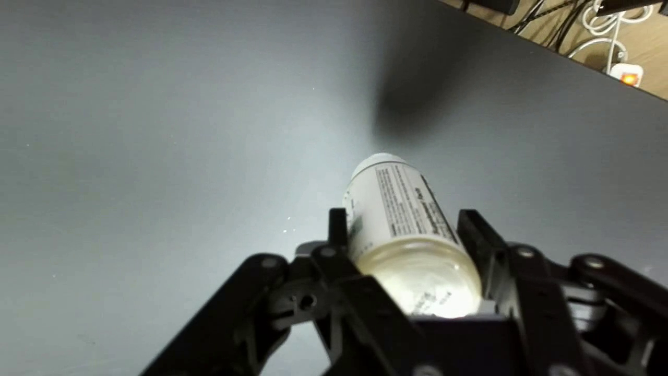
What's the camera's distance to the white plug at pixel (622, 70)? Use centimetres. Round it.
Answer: I'd say 111 cm.
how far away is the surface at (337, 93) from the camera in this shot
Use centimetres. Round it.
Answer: It's 30 cm away.
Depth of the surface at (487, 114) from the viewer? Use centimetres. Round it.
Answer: Close to 29 cm.
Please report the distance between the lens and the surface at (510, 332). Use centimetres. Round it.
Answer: The depth is 9 cm.
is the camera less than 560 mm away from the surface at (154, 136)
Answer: yep
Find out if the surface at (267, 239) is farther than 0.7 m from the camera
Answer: nope
